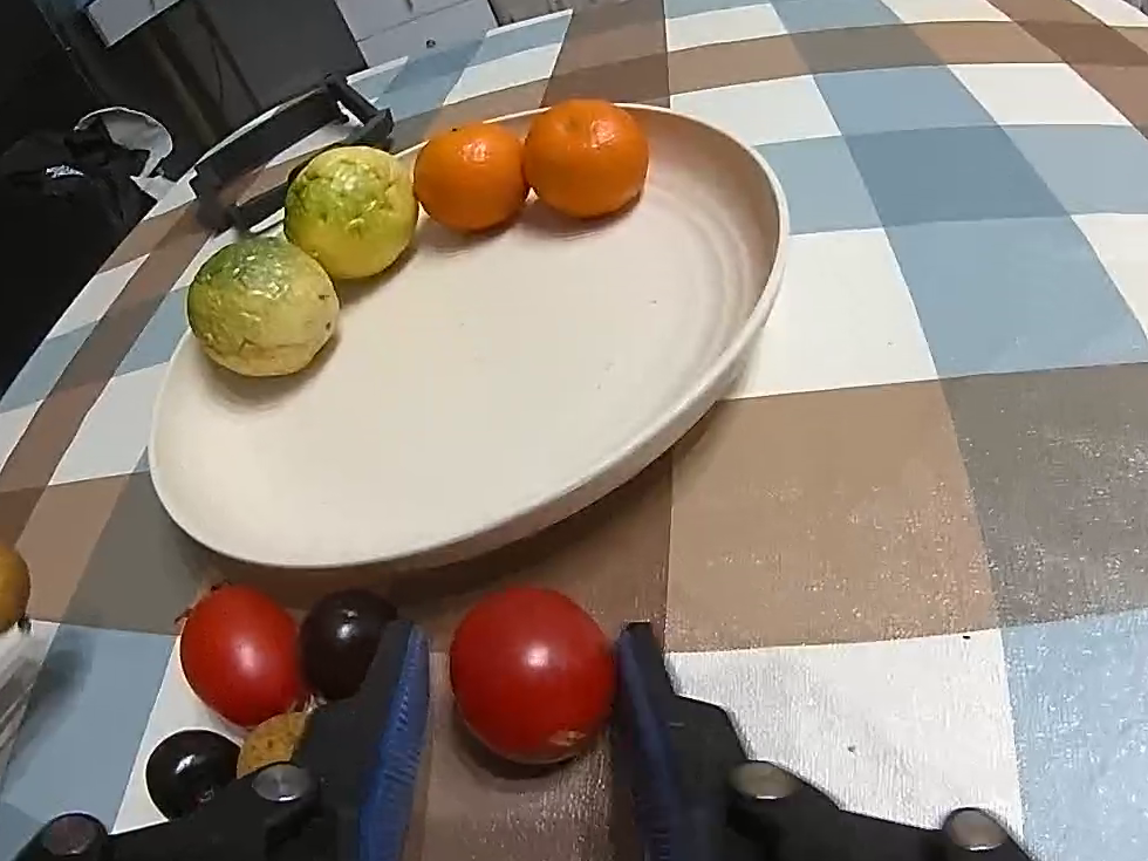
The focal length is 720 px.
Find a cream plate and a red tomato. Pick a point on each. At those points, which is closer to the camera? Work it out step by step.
Cream plate: pixel (492, 384), depth ~ 21.3 cm
Red tomato: pixel (531, 664), depth ~ 11.9 cm
Compare the depths: 11.9 < 21.3
Answer: red tomato
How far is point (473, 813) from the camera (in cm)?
13.6
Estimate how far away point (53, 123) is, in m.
1.867
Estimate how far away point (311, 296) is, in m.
0.227
